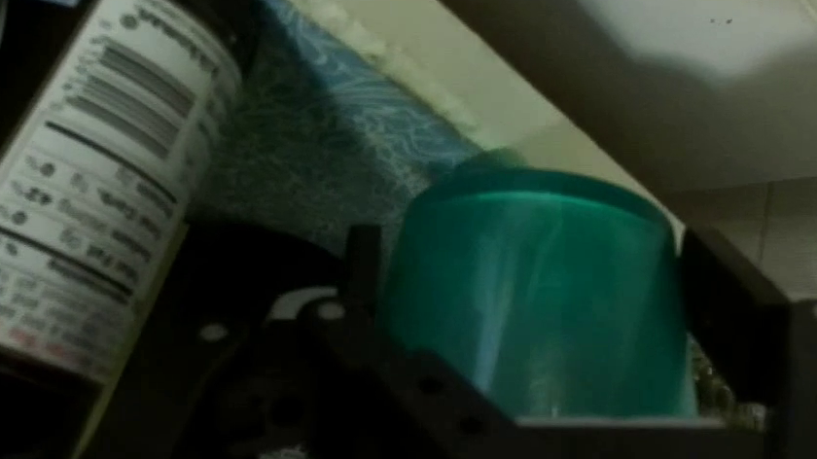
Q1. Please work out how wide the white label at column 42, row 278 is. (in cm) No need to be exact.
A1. It's about 3 cm across.

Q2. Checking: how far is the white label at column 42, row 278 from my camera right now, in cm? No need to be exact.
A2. Maybe 10 cm.

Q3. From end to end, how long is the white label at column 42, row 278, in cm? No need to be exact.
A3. Looks like 6 cm.

